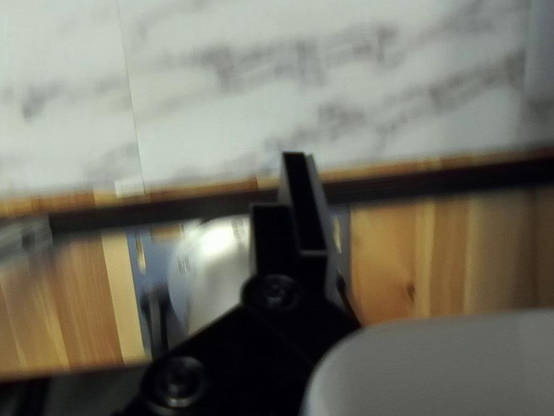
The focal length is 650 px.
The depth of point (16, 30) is 44.7 cm.
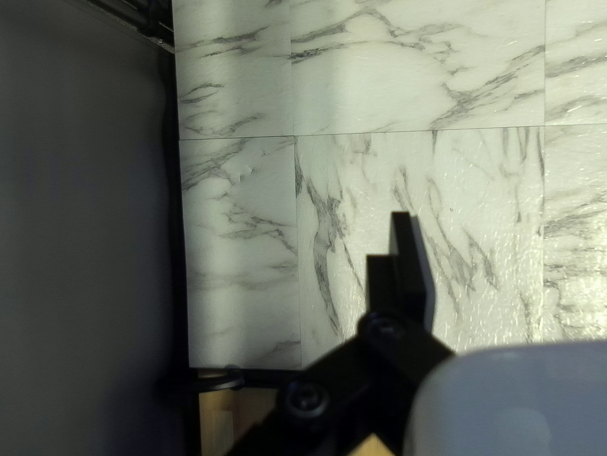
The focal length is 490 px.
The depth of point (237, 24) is 64.8 cm.
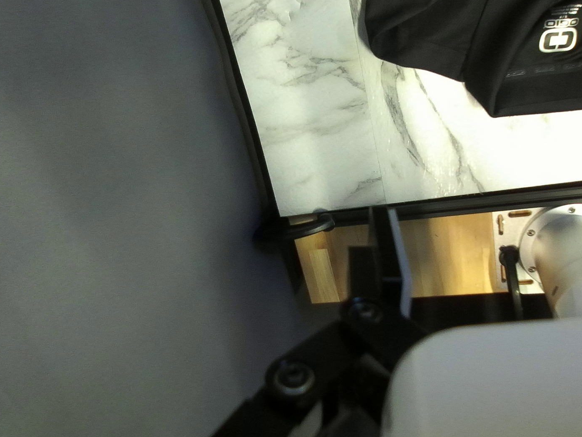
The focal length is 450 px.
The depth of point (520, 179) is 54.9 cm.
